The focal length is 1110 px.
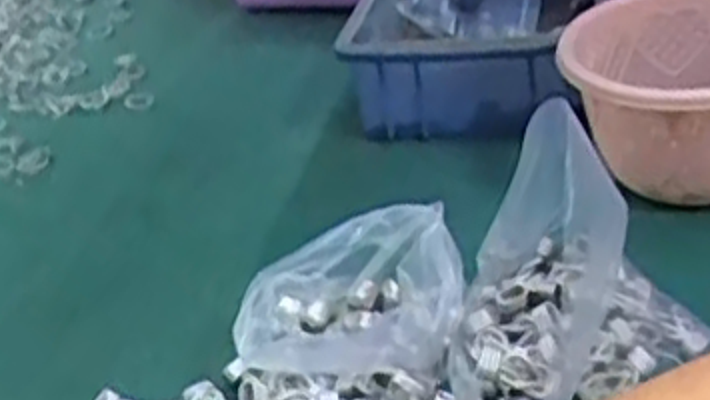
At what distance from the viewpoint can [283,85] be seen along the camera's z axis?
2.959 feet

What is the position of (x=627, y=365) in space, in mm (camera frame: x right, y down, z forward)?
(122, 74, 493)

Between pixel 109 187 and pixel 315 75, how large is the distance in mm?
189

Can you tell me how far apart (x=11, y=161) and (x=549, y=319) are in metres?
0.480

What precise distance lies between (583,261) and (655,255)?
5.6 cm

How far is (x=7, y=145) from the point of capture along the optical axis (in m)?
0.847

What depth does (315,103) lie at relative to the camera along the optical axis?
84.3cm

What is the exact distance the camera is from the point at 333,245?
21.40 inches

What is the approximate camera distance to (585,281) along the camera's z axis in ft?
1.684

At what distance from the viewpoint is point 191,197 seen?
2.511 ft

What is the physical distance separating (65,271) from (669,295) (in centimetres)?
37.5

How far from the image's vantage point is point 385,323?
0.555m

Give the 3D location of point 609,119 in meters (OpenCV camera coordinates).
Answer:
(0.139, -0.044, 0.600)

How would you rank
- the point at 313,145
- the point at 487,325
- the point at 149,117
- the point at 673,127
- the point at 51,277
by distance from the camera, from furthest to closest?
the point at 149,117
the point at 313,145
the point at 51,277
the point at 673,127
the point at 487,325

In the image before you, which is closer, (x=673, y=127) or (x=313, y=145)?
(x=673, y=127)

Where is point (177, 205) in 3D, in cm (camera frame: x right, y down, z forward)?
(-12.0, 0.3, 76.1)

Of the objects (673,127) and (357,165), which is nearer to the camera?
(673,127)

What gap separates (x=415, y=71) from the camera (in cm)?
72.8

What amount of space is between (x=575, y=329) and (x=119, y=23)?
2.277 ft

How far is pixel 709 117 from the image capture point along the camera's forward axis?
1.832 ft

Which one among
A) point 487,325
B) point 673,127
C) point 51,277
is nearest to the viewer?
point 487,325

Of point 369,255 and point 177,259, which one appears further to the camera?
point 177,259

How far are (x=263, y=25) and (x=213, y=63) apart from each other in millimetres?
71
